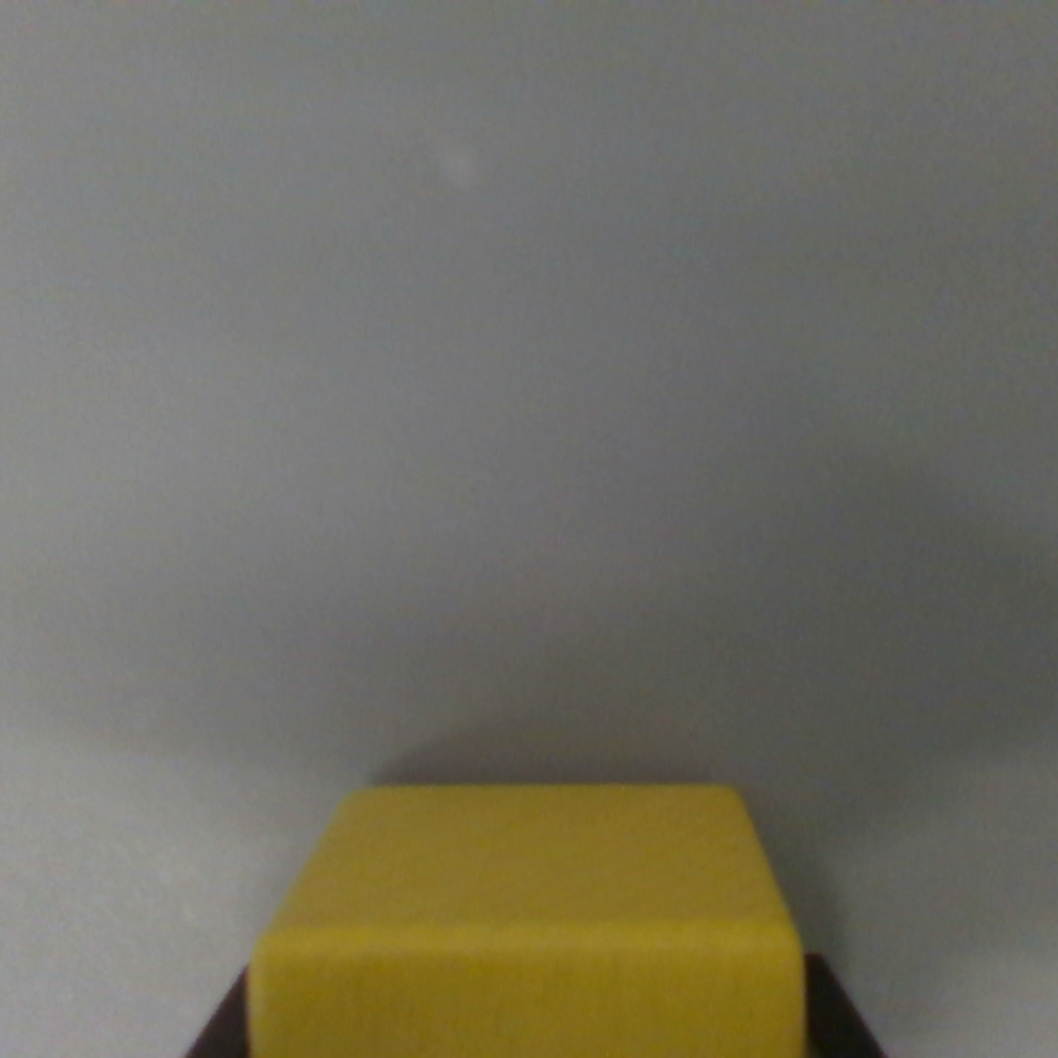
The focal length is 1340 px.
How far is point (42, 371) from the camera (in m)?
0.155
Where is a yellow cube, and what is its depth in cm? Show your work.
Pixel: (459, 920)
Opposite edges: (272, 921), (790, 921)
Size in pixels = 790 - 272 = 518 px
Actual size ≈ 4.1 cm
Depth = focal length · actual size / size in pixels = 1340 · 4.1 / 518 = 10.6 cm
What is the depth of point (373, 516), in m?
0.154
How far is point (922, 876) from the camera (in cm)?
15.4
